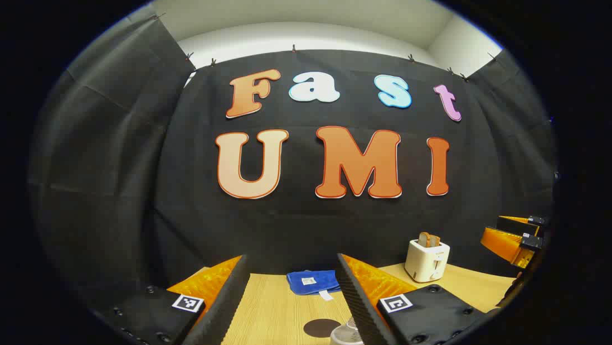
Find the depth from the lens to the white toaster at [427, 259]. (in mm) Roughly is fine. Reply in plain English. Measured from the camera, the white toaster at [427, 259] is 436 mm away.
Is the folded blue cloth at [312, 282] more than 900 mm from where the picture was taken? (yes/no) No.
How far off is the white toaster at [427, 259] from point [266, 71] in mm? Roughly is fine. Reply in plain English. The straight-line distance between point [266, 71] and the white toaster at [427, 259] is 1185 mm.
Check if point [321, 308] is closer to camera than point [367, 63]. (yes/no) Yes.
